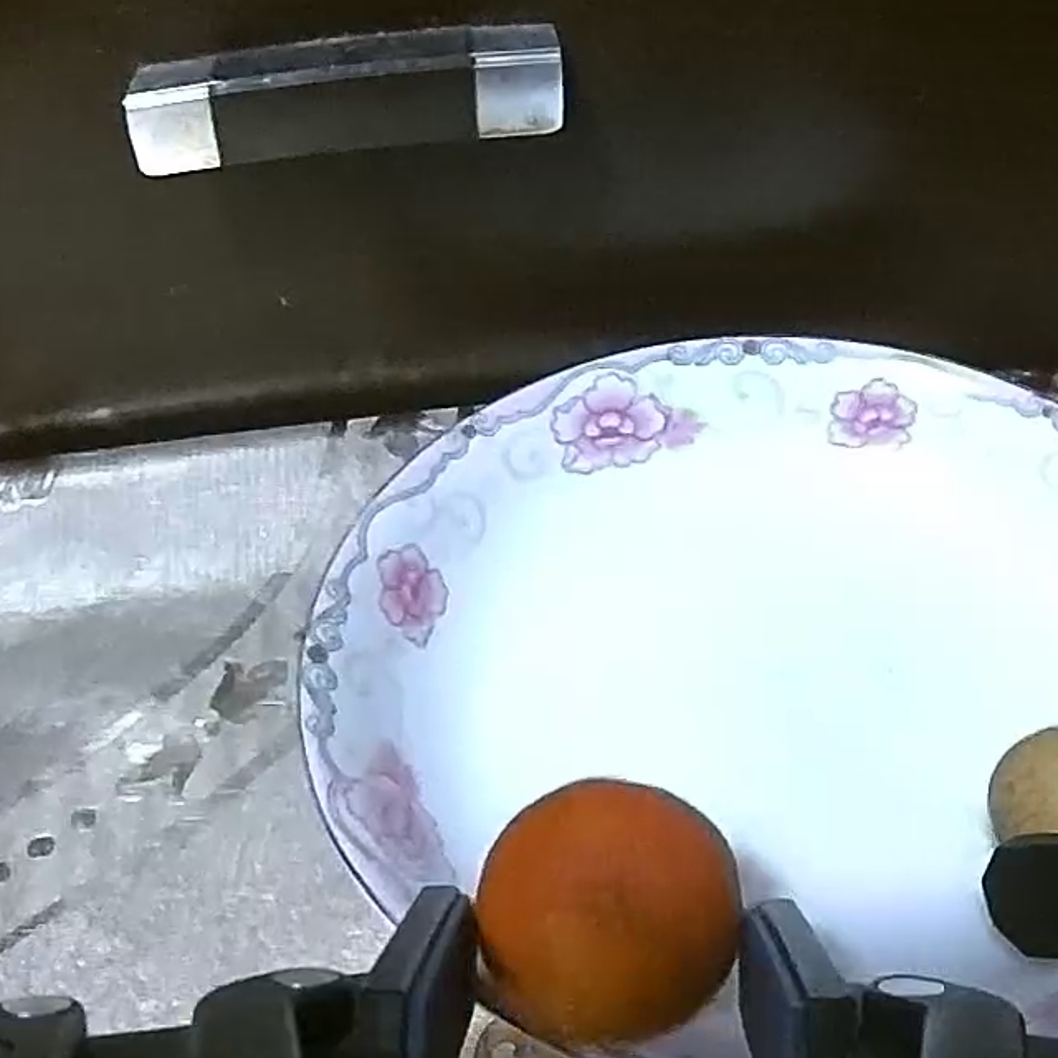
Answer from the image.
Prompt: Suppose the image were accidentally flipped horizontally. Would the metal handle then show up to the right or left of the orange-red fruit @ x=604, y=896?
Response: right

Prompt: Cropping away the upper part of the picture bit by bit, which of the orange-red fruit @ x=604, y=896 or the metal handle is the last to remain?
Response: the orange-red fruit

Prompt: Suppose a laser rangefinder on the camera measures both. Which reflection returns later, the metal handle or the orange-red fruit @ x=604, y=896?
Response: the metal handle

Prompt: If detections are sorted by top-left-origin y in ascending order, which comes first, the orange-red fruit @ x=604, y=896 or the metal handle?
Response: the metal handle

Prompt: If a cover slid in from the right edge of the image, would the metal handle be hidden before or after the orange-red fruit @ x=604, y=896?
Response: after

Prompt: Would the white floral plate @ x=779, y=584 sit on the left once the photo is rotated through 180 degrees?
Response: yes

